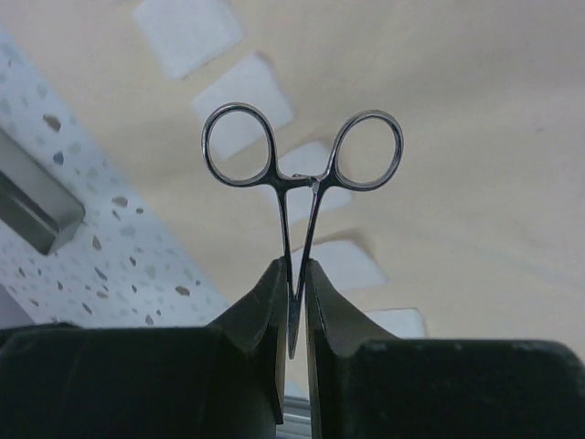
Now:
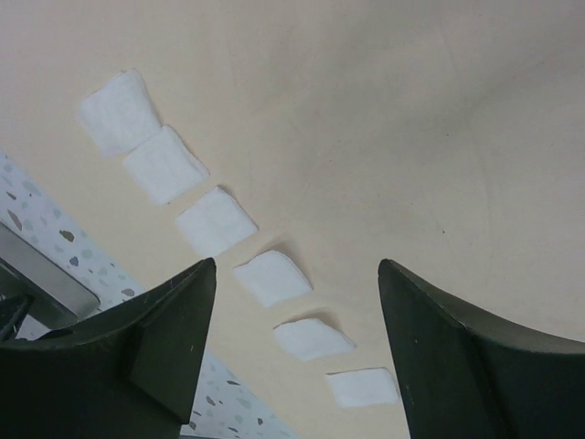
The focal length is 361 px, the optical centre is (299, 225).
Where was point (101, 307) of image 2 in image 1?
[85, 219]
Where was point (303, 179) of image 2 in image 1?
[368, 45]
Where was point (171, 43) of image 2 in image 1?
out of view
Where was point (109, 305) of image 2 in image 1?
[95, 217]
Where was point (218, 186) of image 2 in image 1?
[254, 52]
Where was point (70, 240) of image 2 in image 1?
[56, 128]
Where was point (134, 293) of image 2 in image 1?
[127, 202]
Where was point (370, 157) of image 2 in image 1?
[469, 12]
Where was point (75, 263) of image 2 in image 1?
[59, 161]
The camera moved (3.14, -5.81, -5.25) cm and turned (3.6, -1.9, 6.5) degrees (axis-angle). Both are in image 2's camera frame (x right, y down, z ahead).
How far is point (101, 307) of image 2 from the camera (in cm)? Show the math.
In image 1: (85, 219)
Lens distortion: small
Without the rotation = (85, 219) rotated by (-3.6, 1.9, -6.5) degrees = (102, 265)
Disparity in y = 265 - 307 = -42 px
Pixels from centre = 265 - 225 = 40 px
Depth = (focal length * move down - pixels from centre * move ahead) / disparity = (361 * (-5.81) - 40 * (-5.25)) / (-42) = (-2097.41 - (-210)) / (-42) = -1887.41 / (-42) = 44.9 cm
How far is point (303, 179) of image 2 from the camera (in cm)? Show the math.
In image 1: (368, 45)
Lens distortion: small
Without the rotation = (368, 45) rotated by (-3.6, 1.9, -6.5) degrees = (359, 64)
Disparity in y = 64 - 179 = -115 px
Pixels from centre = 64 - 225 = -161 px
Depth = (focal length * move down - pixels from centre * move ahead) / disparity = (361 * (-5.81) - (-161) * (-5.25)) / (-115) = (-2097.41 - 845.25) / (-115) = -2942.66 / (-115) = 25.6 cm
